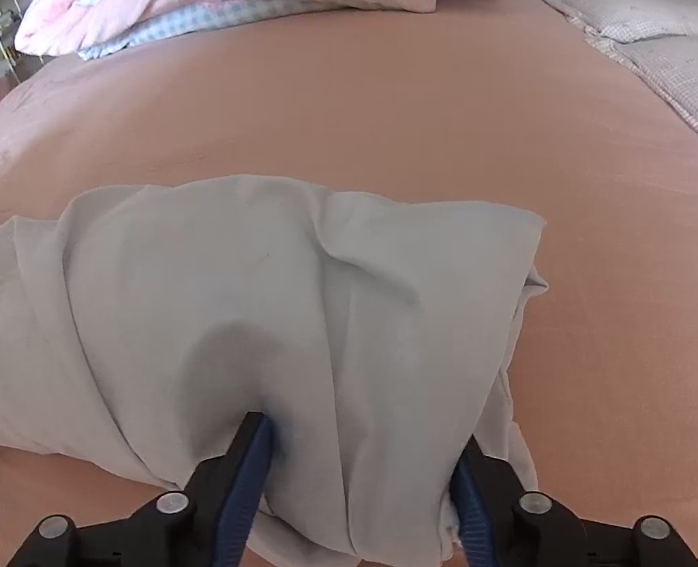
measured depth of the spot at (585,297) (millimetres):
183
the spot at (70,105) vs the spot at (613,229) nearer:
spot at (613,229)
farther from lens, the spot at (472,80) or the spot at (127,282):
spot at (472,80)
